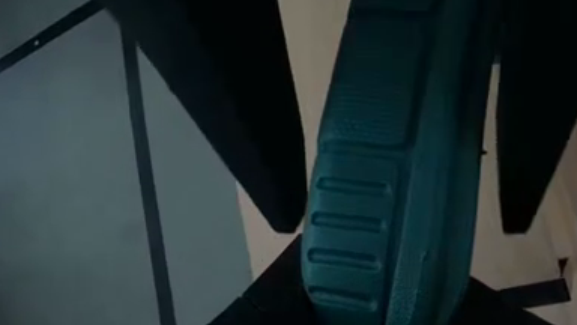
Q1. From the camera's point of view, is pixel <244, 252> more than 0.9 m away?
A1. Yep

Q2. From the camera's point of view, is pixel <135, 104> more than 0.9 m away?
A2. Yep

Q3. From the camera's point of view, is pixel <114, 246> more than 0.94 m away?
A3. Yep

